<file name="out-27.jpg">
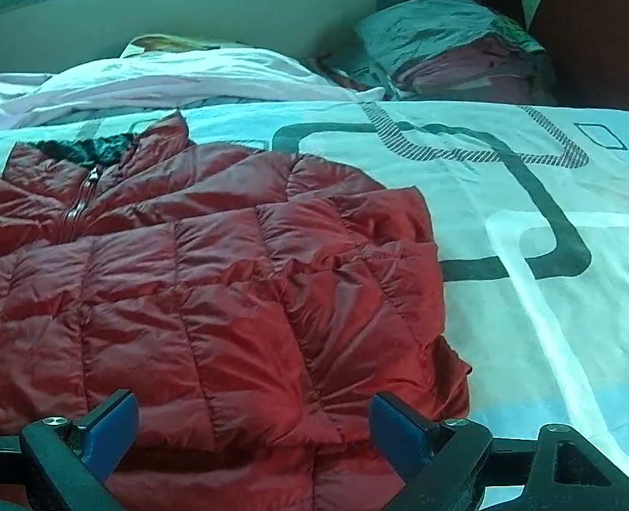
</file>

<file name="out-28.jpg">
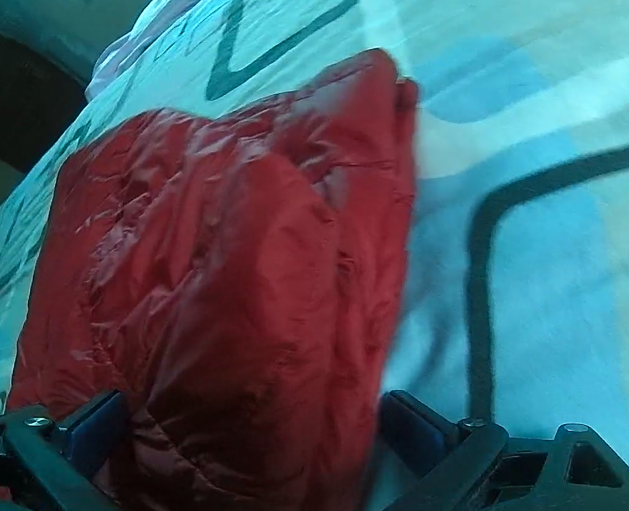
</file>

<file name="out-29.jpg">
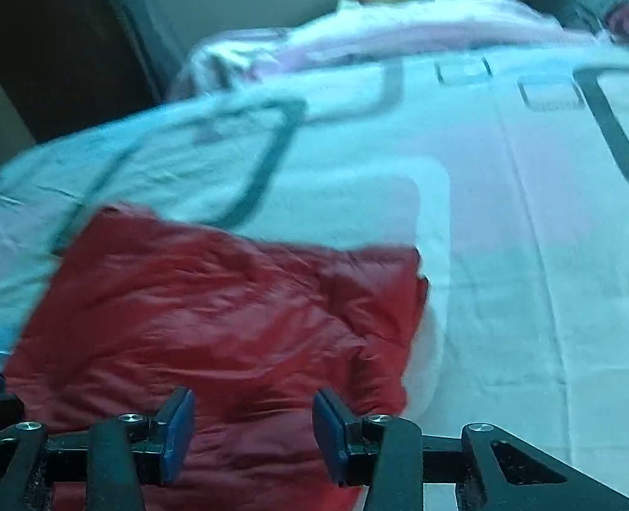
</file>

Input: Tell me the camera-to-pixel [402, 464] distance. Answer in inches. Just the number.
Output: 3.1
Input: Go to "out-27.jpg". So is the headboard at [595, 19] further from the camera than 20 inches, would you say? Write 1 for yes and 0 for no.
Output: 1
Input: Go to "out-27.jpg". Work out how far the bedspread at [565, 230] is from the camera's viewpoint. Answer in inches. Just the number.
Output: 14.3
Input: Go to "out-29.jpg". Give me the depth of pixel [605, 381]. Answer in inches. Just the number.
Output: 7.7
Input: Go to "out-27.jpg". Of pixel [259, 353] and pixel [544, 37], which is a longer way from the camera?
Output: pixel [544, 37]
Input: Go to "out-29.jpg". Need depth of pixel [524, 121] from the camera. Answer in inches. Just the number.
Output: 14.7
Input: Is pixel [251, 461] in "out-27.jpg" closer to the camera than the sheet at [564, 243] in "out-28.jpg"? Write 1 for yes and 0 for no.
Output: 0
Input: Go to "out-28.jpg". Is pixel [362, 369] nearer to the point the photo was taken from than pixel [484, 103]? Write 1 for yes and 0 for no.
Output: 1
